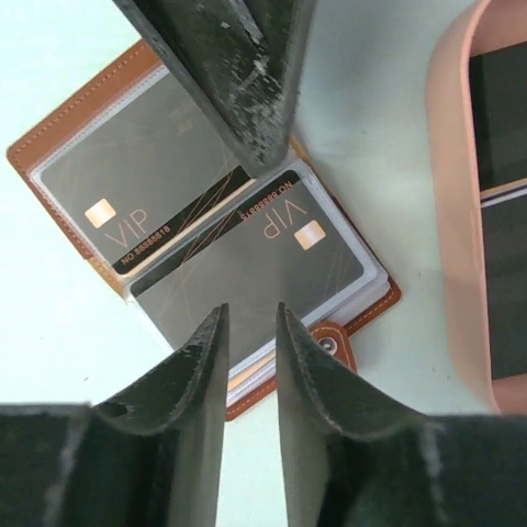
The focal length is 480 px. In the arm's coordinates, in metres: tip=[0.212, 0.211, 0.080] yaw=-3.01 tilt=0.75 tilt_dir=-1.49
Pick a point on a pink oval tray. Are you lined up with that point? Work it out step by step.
Pink oval tray: pixel (446, 220)
Spot straight below the gripper: (246, 287)
Error right in the image ≈ 0.083 m
Error up in the image ≈ 0.027 m
Image right, in the arm's axes = (cos(yaw), sin(yaw)) = (cos(-3.01), sin(-3.01)) = (-0.991, -0.131)
Image up, in the arm's axes = (-sin(yaw), cos(yaw)) = (0.131, -0.991)
Move = error right × image right + error up × image up = 0.083 × (-0.991, -0.131) + 0.027 × (0.131, -0.991) = (-0.079, -0.038) m
Target = tip + move = (0.212, 0.211) + (-0.079, -0.038) = (0.133, 0.173) m
Length of the move = √((-0.079)² + (-0.038)²) = 0.088 m
Lined up (within 0.02 m)? 0.088 ≥ 0.02, so no
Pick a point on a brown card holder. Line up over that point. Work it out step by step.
Brown card holder: pixel (68, 115)
Spot straight below the gripper: (246, 287)
Error right in the image ≈ -0.073 m
Error up in the image ≈ 0.071 m
Image right, in the arm's axes = (cos(yaw), sin(yaw)) = (cos(-3.01), sin(-3.01)) = (-0.991, -0.131)
Image up, in the arm's axes = (-sin(yaw), cos(yaw)) = (0.131, -0.991)
Move = error right × image right + error up × image up = -0.073 × (-0.991, -0.131) + 0.071 × (0.131, -0.991) = (0.082, -0.061) m
Target = tip + move = (0.212, 0.211) + (0.082, -0.061) = (0.294, 0.150) m
Length of the move = √(0.082² + (-0.061)²) = 0.102 m
Already lined up (within 0.02 m)? 0.102 ≥ 0.02, so no
